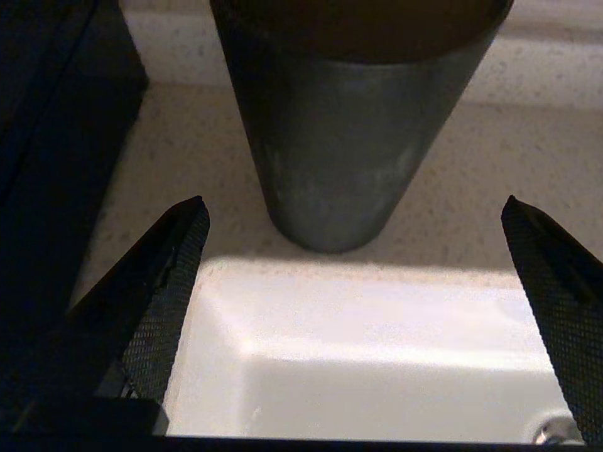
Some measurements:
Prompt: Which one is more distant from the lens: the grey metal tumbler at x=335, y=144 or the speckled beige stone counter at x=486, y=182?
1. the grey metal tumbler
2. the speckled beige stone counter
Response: 2. the speckled beige stone counter

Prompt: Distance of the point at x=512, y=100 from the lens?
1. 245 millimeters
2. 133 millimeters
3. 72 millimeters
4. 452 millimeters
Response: 1. 245 millimeters

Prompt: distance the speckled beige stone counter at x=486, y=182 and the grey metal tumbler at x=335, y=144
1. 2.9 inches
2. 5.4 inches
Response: 2. 5.4 inches

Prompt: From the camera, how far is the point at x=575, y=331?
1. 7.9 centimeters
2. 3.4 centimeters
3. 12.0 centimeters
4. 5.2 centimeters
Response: 1. 7.9 centimeters

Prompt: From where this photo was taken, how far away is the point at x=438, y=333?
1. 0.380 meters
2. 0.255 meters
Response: 2. 0.255 meters

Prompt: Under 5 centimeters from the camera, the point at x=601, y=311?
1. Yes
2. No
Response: 2. No

